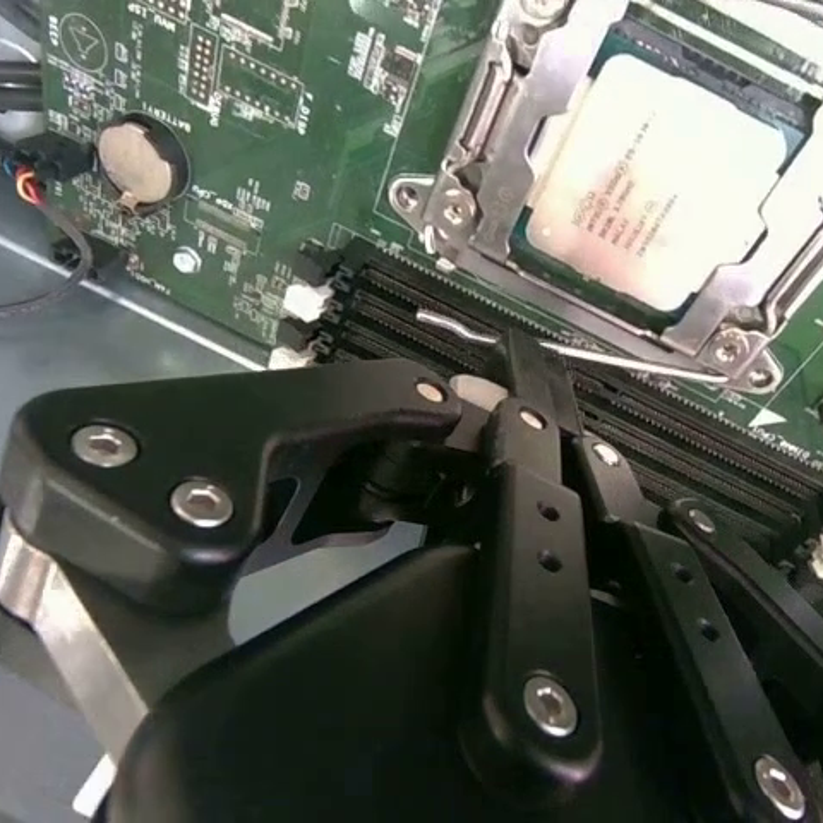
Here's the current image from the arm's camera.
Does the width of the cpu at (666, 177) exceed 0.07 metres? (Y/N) N
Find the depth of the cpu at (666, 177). I'd say 13.6 centimetres.
